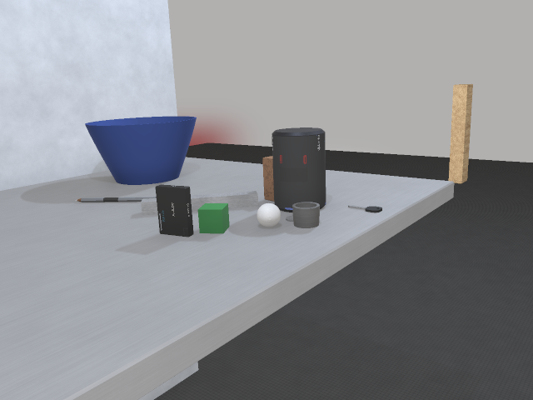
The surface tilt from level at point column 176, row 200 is 90°.
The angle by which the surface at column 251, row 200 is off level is 90°.
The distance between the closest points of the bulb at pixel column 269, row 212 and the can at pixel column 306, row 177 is 36 mm.
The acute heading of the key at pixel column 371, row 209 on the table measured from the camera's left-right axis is 37°.
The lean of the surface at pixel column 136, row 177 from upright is 23°.
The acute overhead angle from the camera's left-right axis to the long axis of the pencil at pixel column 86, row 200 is 6°.
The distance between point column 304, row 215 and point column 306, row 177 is 78 mm.
